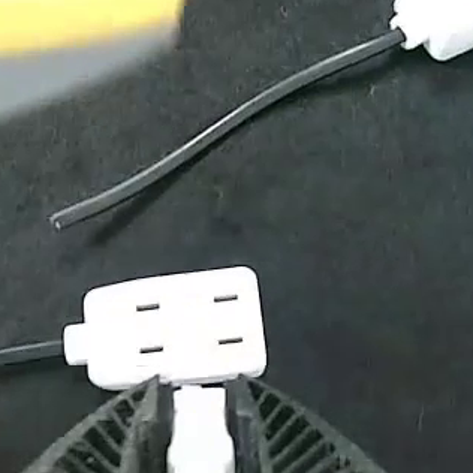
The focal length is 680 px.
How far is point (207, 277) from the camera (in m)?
0.185
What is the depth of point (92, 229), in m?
0.210
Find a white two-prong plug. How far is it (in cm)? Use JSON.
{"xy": [199, 467], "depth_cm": 11.9}
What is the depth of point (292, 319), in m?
0.204
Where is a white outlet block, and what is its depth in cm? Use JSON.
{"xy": [175, 325], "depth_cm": 18.2}
